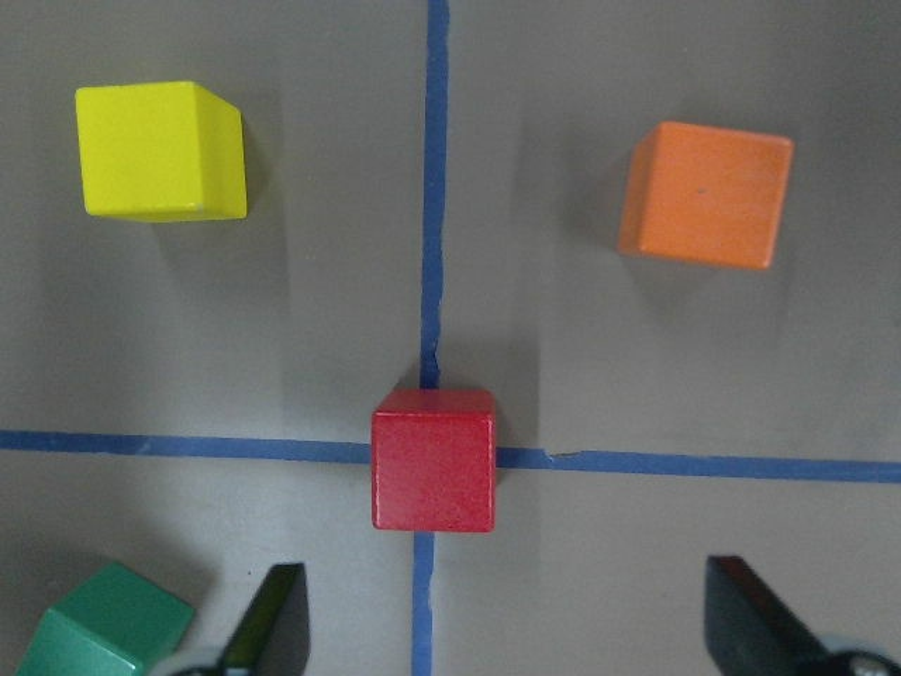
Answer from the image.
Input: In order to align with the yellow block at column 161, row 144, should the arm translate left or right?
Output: left
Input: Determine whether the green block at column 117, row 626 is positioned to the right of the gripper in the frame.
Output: no
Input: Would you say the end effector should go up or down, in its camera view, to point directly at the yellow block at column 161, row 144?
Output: up
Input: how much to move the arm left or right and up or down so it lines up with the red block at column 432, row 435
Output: left 2.0 centimeters, then up 0.9 centimeters
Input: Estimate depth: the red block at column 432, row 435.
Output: 25.5 centimeters
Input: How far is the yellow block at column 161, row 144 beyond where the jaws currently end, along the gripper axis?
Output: 10.4 centimeters
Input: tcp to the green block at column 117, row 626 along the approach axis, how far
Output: 11.7 centimeters
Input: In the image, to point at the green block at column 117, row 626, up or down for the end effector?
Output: down
